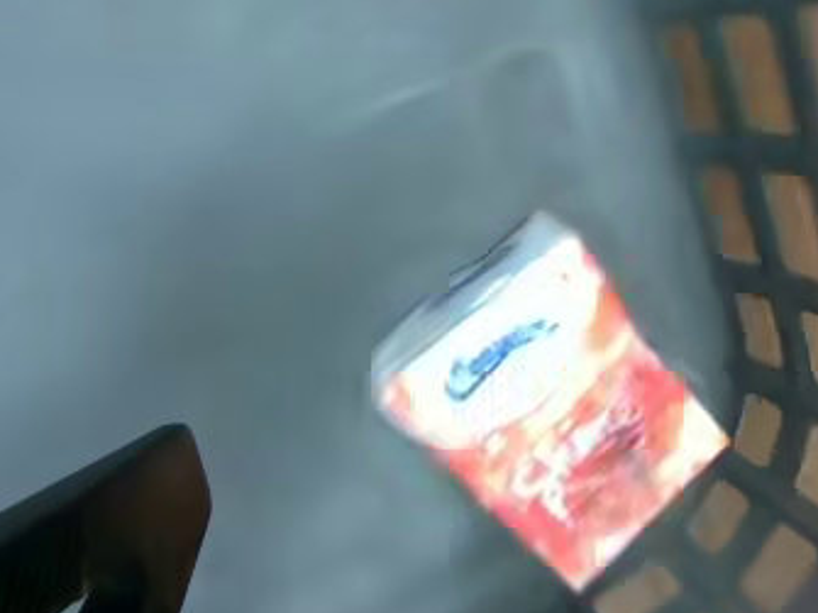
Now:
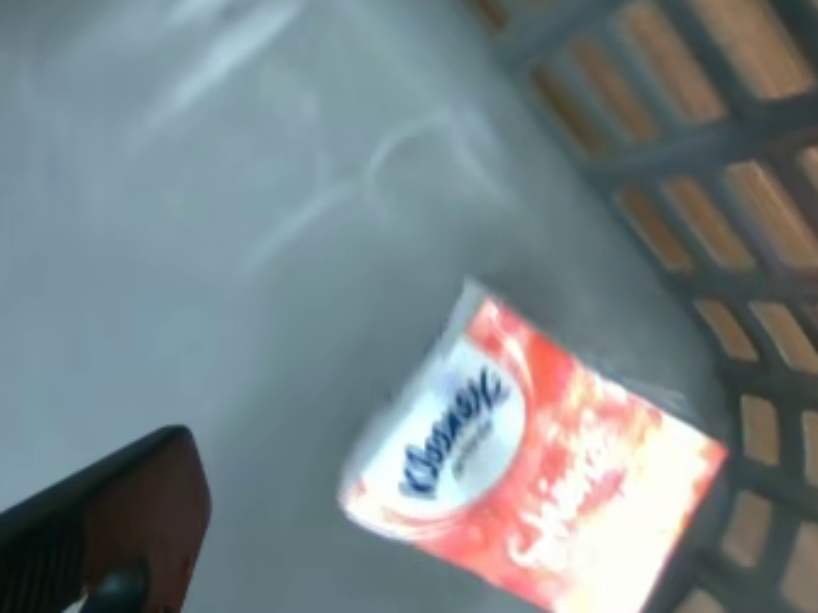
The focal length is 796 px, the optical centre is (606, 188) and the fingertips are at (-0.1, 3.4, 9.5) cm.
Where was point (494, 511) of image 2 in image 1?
[512, 439]
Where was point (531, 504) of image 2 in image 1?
[549, 442]
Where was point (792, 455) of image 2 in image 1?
[785, 461]
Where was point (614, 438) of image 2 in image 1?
[640, 401]
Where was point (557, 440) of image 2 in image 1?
[592, 389]
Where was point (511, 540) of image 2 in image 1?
[519, 471]
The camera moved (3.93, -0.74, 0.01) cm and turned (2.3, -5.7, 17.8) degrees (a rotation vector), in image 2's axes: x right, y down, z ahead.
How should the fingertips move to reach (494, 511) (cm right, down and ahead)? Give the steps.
Match in image 1: (512, 439)
Lens distortion: small
With the camera's turn undone = (512, 439) rotated by (-2.3, 5.7, -17.8) degrees = (677, 478)
Disparity in x = 677 − 494 = 183 px
Pixels from centre = 677 − 606 = 71 px
Depth = (focal length × move right − pixels from centre × move ahead) / disparity = (796 × 3.93 − 71 × 0.01) / 183 = (3128.28 − 0.71) / 183 = 3127.57 / 183 = 17.1 cm
Right of the camera = (x − centre x) × depth / focal length = (494 − 606) × 17.1 / 796 = -2.4 cm
Down from the camera = (y − centre y) × depth / focal length = (511 − 188) × 17.1 / 796 = 6.9 cm
From the fingertips = (right, down, depth) − fingertips = (-2.4, 6.9, 17.1) − (-0.1, 3.4, 9.5) = (-2.3, 3.5, 7.6) cm
Would closing now pinch that exact spot? no
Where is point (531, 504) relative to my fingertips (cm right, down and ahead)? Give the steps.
Match in image 1: (549, 442)
Lens distortion: small
With the camera's turn undone = (549, 442) rotated by (-2.3, 5.7, -17.8) degrees = (713, 471)
Disparity in x = 713 − 531 = 182 px
Pixels from centre = 713 − 606 = 107 px
Depth = (focal length × move right − pixels from centre × move ahead) / disparity = (796 × 3.93 − 107 × 0.01) / 182 = (3128.28 − 1.07) / 182 = 3127.21 / 182 = 17.2 cm
Right of the camera = (x − centre x) × depth / focal length = (531 − 606) × 17.2 / 796 = -1.6 cm
Down from the camera = (y − centre y) × depth / focal length = (504 − 188) × 17.2 / 796 = 6.8 cm
From the fingertips = (right, down, depth) − fingertips = (-1.6, 6.8, 17.2) − (-0.1, 3.4, 9.5) = (-1.5, 3.4, 7.7) cm
Would closing now pinch that exact spot? no
